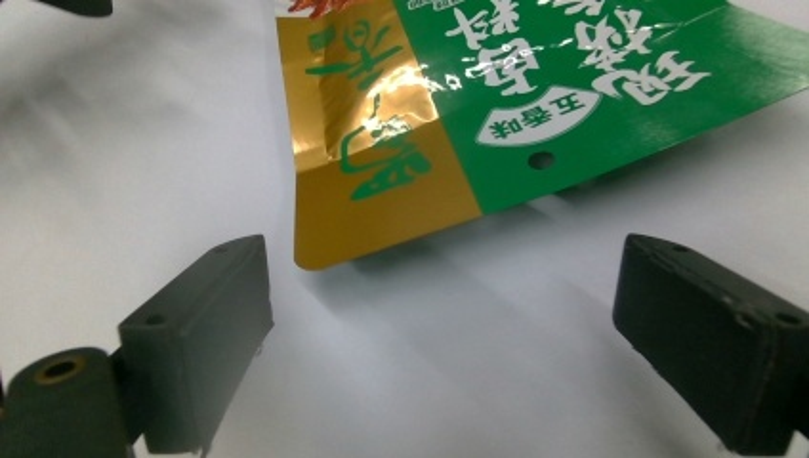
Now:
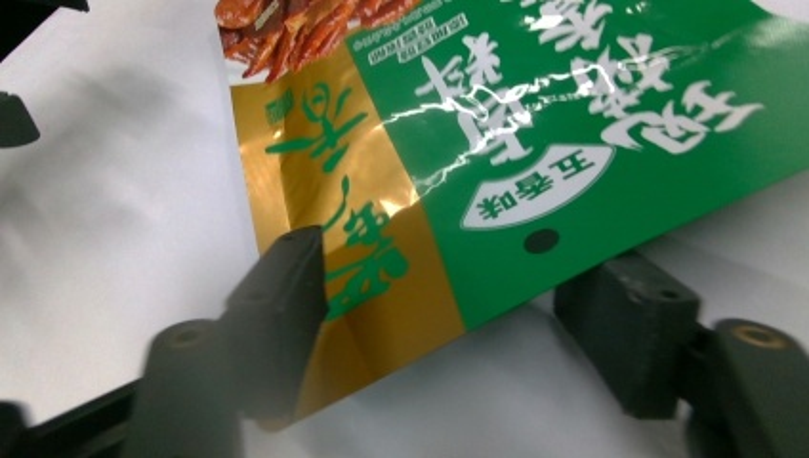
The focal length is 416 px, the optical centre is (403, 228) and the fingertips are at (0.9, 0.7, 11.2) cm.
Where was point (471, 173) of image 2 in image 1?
[484, 101]
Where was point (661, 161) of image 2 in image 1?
[633, 109]
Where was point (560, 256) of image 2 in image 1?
[556, 173]
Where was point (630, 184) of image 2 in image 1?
[610, 124]
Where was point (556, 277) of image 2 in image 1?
[553, 187]
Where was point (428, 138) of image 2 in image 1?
[452, 70]
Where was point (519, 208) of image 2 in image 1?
[524, 133]
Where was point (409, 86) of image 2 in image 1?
[440, 29]
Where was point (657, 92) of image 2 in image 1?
[639, 54]
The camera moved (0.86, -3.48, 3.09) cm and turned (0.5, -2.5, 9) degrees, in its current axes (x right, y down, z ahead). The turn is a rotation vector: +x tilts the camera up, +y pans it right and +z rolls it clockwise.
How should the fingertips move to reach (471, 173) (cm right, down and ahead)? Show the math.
Same point in image 1: (484, 101)
Lens distortion: small
Corrected for the turn = (484, 101) rotated by (-0.5, 2.5, -9) degrees = (482, 91)
Shift in y = 91 - 173 = -82 px
Pixels from centre = 91 - 228 = -137 px
Depth = (focal length · move down - pixels from centre · move ahead) / shift = (416 · (-3.48) - (-137) · 3.09) / (-82) = (-1447.68 - (-423.33)) / (-82) = -1024.35 / (-82) = 12.5 cm
Right of the camera = (x - centre x) · depth / focal length = (471 - 403) · 12.5 / 416 = 2.0 cm
Down from the camera = (y - centre y) · depth / focal length = (173 - 228) · 12.5 / 416 = -1.7 cm
From the fingertips = (right, down, depth) - fingertips = (2.0, -1.7, 12.5) - (0.9, 0.7, 11.2) = (1.1, -2.4, 1.3) cm
If I closed now, would that point be between the fingertips? no
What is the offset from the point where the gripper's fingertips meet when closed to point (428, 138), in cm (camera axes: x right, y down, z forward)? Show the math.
Same point in image 1: (452, 70)
Lens distortion: small
Corrected for the turn = (452, 70) rotated by (-0.5, 2.5, -9) degrees = (445, 66)
Shift in y = 66 - 138 = -72 px
Pixels from centre = 66 - 228 = -162 px
Depth = (focal length · move down - pixels from centre · move ahead) / shift = (416 · (-3.48) - (-162) · 3.09) / (-72) = (-1447.68 - (-500.58)) / (-72) = -947.1 / (-72) = 13.2 cm
Right of the camera = (x - centre x) · depth / focal length = (428 - 403) · 13.2 / 416 = 0.8 cm
Down from the camera = (y - centre y) · depth / focal length = (138 - 228) · 13.2 / 416 = -2.9 cm
From the fingertips = (right, down, depth) - fingertips = (0.8, -2.9, 13.2) - (0.9, 0.7, 11.2) = (-0.1, -3.6, 2.0) cm
If I closed now, would that point be between the fingertips? no
